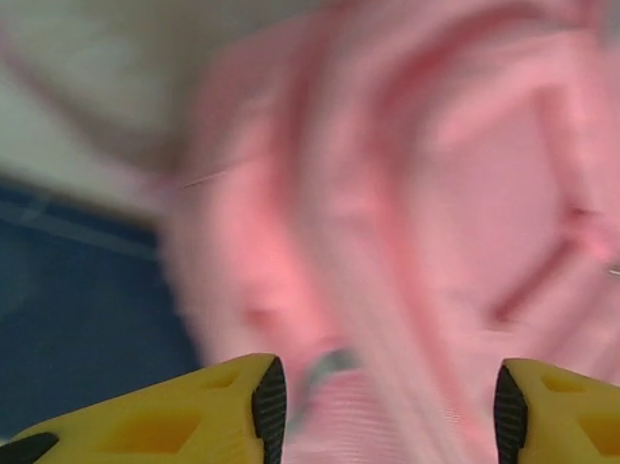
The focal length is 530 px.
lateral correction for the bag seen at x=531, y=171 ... right
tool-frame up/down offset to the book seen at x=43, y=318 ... down 6 cm
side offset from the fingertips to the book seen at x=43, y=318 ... left 13 cm
